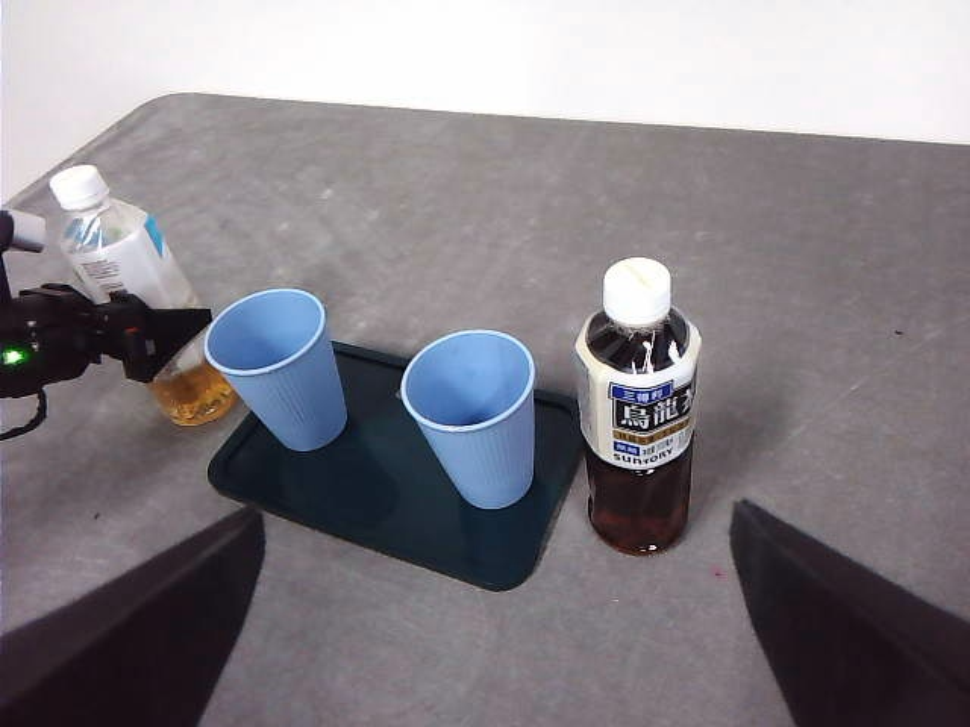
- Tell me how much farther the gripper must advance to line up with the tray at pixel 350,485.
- 33.2cm
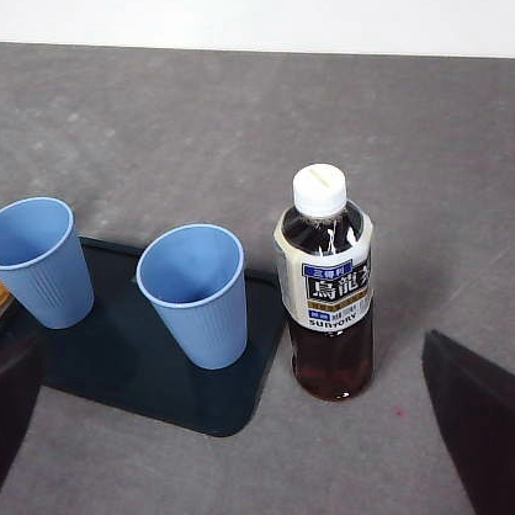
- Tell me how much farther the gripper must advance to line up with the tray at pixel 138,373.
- 29.6cm
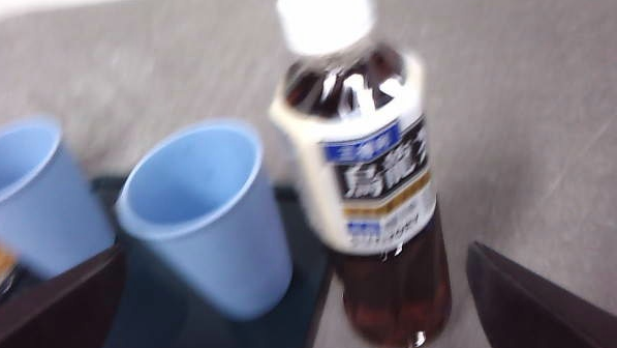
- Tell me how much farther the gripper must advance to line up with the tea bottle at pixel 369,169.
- 5.5cm
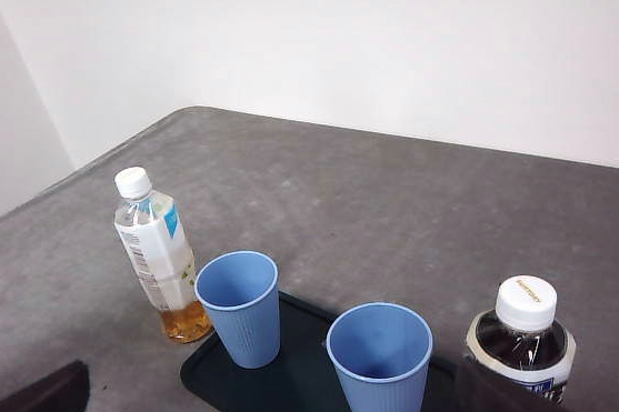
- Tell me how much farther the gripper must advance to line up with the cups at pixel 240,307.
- 31.0cm
